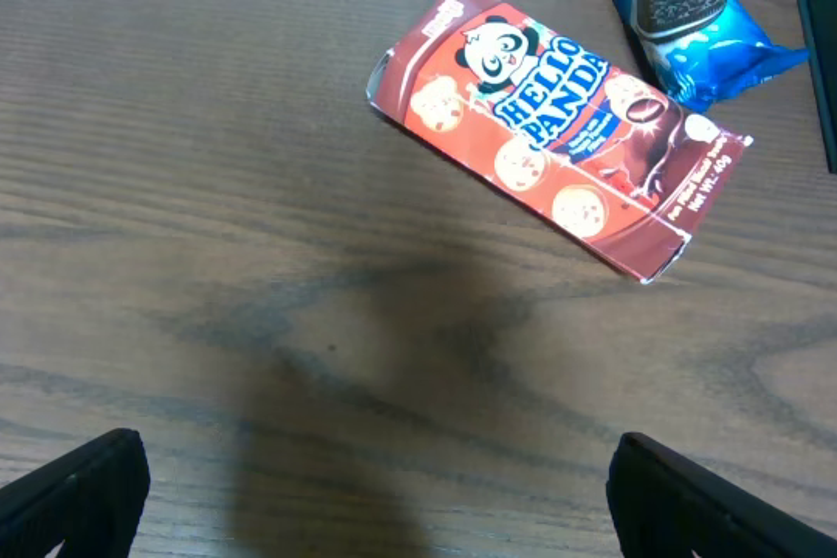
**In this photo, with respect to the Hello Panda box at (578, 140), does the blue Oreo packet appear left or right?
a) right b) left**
a) right

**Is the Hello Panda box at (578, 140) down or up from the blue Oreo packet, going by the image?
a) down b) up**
a) down

